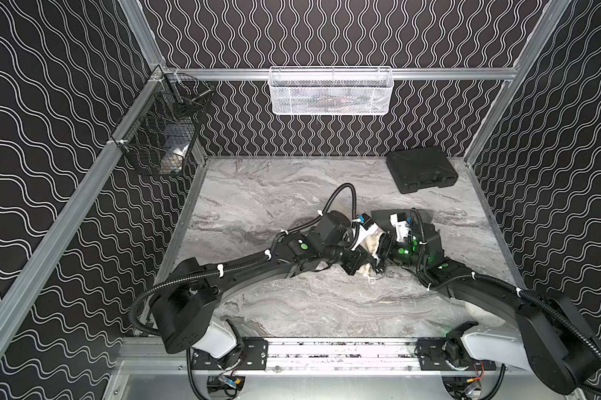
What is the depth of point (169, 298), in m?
0.450
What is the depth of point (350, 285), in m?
0.886
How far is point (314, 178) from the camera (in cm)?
116.2
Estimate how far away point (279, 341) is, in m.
0.791
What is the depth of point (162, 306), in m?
0.457
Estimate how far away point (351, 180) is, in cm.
115.3
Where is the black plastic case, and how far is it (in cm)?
(414, 169), 111.9 cm
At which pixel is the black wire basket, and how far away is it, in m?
(172, 101), 0.979 m
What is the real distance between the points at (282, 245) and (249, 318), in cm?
37.9
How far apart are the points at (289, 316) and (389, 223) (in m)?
0.402
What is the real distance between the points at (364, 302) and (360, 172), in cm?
53.4
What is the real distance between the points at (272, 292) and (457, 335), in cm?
51.8
